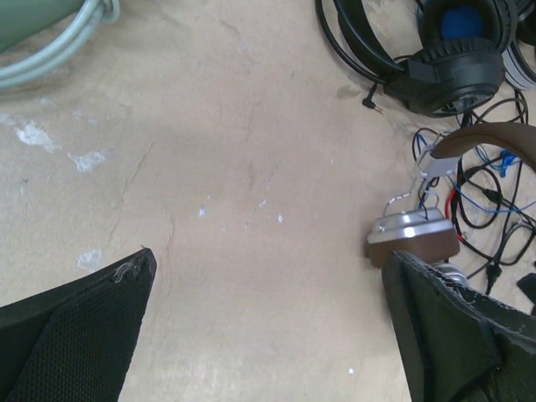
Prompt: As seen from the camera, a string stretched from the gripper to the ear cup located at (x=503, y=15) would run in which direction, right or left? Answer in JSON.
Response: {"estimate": "right"}

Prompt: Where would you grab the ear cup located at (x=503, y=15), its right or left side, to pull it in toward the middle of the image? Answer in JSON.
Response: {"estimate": "left"}

